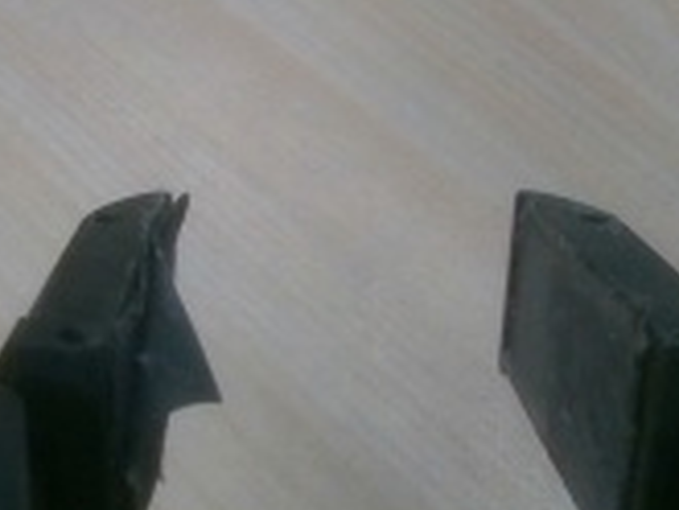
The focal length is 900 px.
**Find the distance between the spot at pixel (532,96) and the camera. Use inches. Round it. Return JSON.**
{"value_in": 7}

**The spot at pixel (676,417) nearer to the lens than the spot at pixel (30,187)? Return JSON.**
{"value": true}

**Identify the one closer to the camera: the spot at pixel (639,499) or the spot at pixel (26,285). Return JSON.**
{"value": "spot at pixel (639,499)"}

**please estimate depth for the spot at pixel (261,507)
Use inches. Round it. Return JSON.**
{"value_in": 6}

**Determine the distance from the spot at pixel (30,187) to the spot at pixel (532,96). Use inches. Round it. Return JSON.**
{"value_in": 4}

